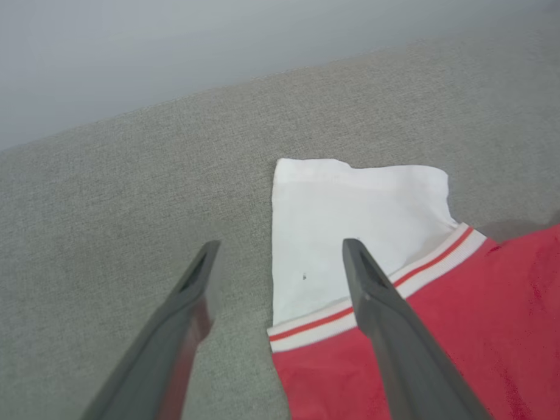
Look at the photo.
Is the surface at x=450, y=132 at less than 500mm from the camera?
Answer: yes
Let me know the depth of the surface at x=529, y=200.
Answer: around 234mm
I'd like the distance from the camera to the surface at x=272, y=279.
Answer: around 220mm
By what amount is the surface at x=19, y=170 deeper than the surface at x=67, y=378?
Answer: around 54mm
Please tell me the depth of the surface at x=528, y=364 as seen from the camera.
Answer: around 199mm
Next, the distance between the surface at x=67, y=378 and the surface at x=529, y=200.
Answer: around 375mm
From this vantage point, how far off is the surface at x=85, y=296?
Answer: around 226mm
